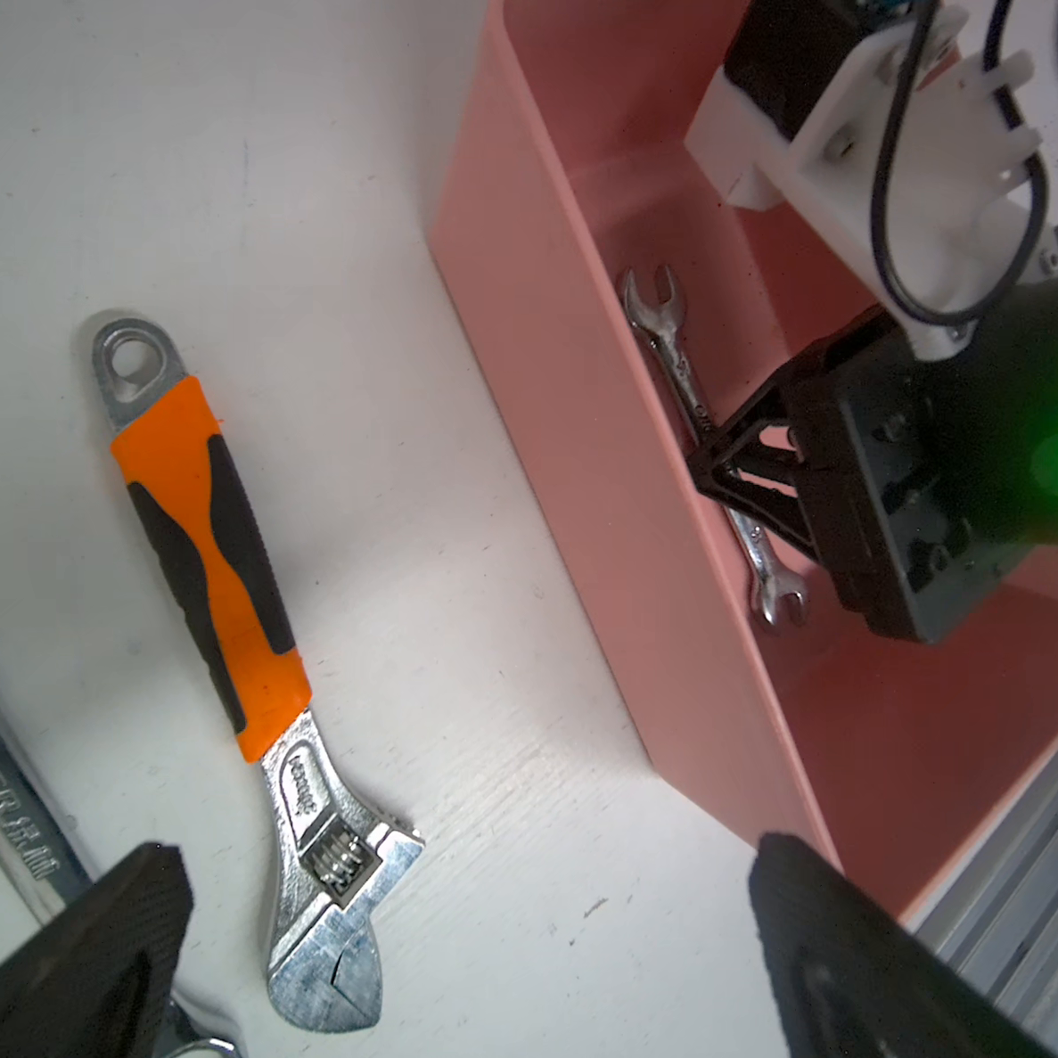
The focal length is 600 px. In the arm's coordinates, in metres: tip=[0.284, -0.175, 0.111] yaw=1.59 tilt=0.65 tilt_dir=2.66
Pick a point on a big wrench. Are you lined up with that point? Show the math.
Big wrench: at (344, 848)
Where the gripper would land if lowered vertically: (366, 728)
Gap right in the image ≈ -0.008 m
Gap up in the image ≈ -0.030 m
Image right, in the arm's axes = (cos(yaw), sin(yaw)) = (cos(1.59), sin(1.59)) = (-0.019, 1.000)
Image up, in the arm's axes = (-sin(yaw), cos(yaw)) = (-1.000, -0.019)
Move = gap right × image right + gap up × image up = -0.008 × (-0.019, 1.000) + (-0.030) × (-1.000, -0.019) = (0.030, -0.007) m
Target = tip + move = (0.284, -0.175) + (0.030, -0.007) = (0.314, -0.182) m
Distance to move = √(0.030² + (-0.007)²) = 0.031 m
Lined up (within 0.02 m)? 0.031 ≥ 0.02, so no
